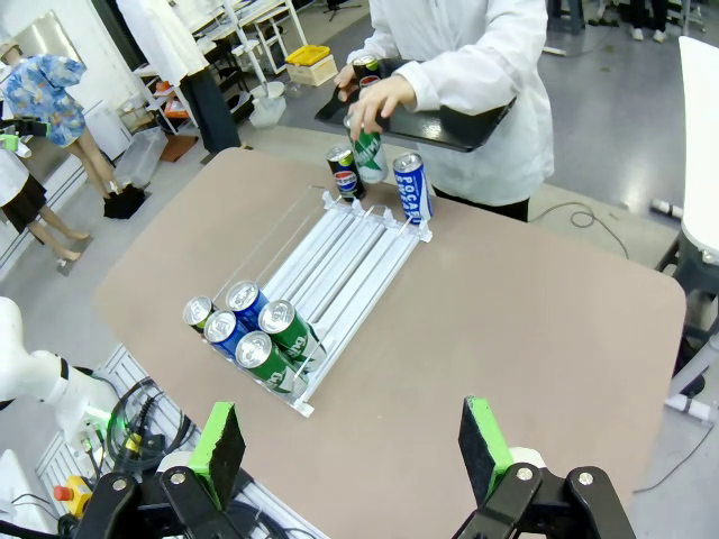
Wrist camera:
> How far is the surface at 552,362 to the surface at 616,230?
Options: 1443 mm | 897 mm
1443 mm
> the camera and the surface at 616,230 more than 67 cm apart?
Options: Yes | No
Yes
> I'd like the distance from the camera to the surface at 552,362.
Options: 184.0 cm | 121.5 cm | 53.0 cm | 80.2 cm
53.0 cm
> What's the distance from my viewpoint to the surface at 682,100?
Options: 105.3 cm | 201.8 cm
201.8 cm
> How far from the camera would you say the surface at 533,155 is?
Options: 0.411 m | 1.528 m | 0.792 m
0.792 m
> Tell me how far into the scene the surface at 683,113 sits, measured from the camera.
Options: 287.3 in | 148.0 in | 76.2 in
76.2 in
